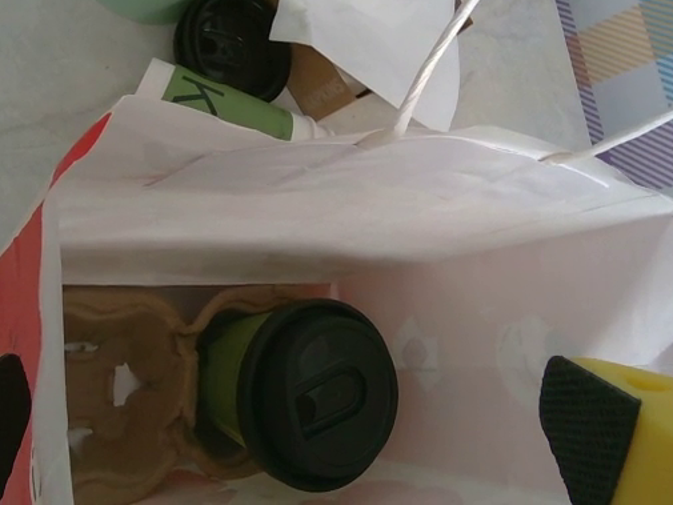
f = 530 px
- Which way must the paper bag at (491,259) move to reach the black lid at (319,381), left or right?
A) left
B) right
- A) left
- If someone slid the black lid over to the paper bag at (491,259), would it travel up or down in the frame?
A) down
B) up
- B) up
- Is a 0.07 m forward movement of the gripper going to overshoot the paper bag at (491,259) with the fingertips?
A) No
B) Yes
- A) No
